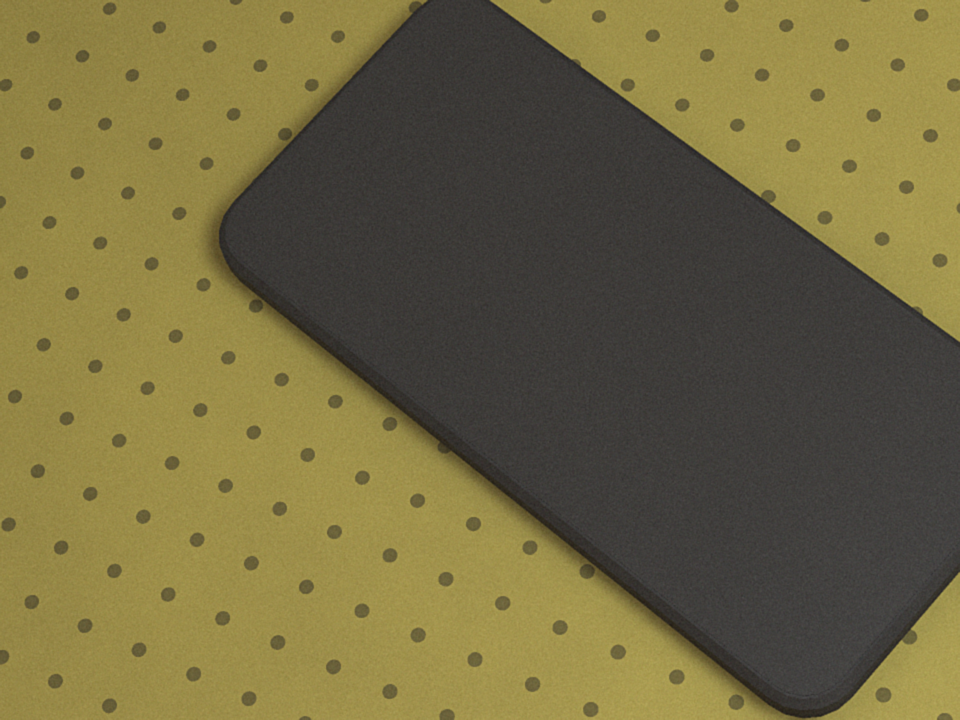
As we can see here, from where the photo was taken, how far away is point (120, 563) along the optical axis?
54.4cm

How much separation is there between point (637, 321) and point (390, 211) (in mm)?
50

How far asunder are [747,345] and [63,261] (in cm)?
12.9

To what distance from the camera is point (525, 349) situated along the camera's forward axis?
540 millimetres

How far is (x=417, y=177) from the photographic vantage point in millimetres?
556

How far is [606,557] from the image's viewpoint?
0.524m

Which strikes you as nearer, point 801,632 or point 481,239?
point 801,632

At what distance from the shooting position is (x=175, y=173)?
0.573 metres

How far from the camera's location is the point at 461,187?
1.818ft

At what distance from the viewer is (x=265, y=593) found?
1.766ft

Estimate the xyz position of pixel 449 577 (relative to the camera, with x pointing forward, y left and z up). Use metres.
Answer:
(0.535, 0.005, -0.038)

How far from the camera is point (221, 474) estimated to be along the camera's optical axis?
54.8cm

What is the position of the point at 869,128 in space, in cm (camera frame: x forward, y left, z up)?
(55.7, -7.1, 4.2)

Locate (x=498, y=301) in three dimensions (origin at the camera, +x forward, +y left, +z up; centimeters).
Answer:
(54.5, -0.3, 1.0)

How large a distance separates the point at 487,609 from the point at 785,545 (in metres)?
0.053

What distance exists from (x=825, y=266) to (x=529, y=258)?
52 mm

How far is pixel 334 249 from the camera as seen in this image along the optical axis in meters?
0.553

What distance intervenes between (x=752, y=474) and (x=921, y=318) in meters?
0.041

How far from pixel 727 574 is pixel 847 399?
0.038 meters
